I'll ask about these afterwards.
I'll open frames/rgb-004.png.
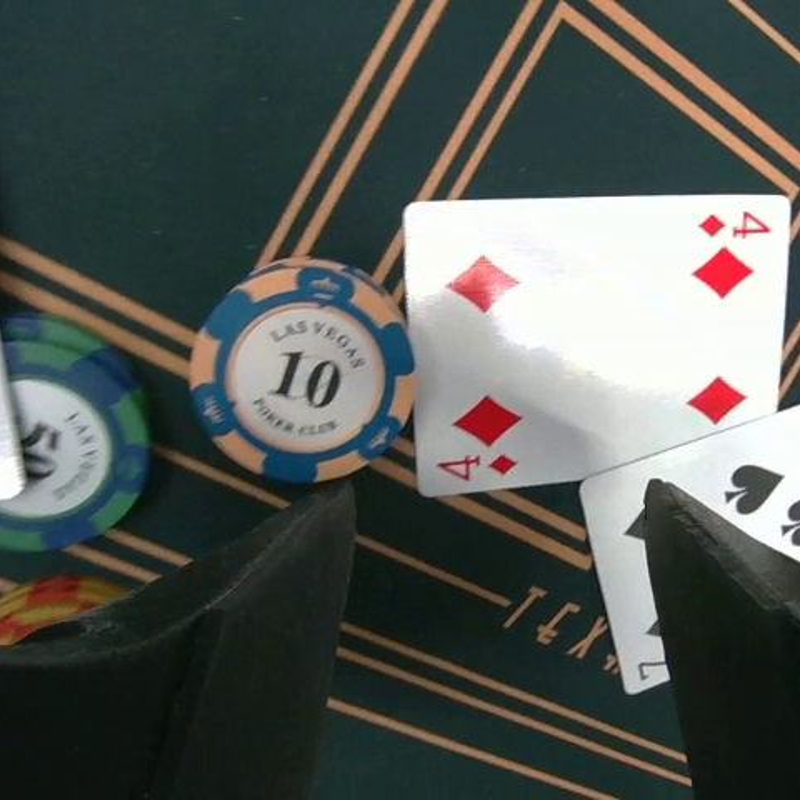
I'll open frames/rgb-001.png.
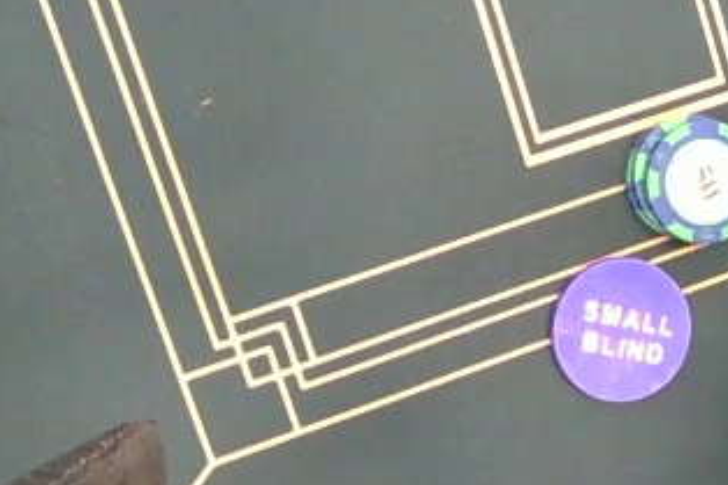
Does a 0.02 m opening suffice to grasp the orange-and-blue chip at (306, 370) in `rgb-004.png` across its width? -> no
